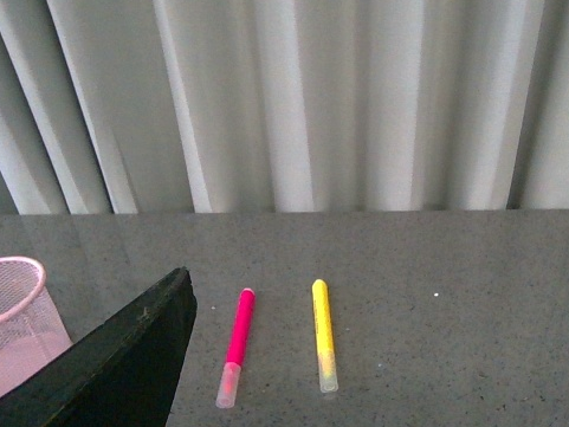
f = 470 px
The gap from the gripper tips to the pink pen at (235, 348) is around 38 cm.
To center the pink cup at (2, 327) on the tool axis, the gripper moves 27 cm to the left and 21 cm down.
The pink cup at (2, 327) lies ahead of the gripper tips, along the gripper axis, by 17 cm.
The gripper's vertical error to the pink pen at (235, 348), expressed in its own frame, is 29 cm down.
